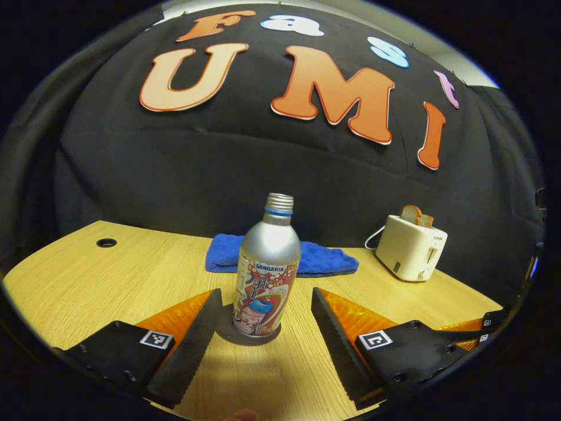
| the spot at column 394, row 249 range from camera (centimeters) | 46.2 |
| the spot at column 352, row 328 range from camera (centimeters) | 8.2 |
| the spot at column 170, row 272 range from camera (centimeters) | 28.6 |
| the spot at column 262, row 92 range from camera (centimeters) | 36.9 |
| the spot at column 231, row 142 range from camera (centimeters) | 39.4 |
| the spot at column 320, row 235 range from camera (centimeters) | 54.1 |
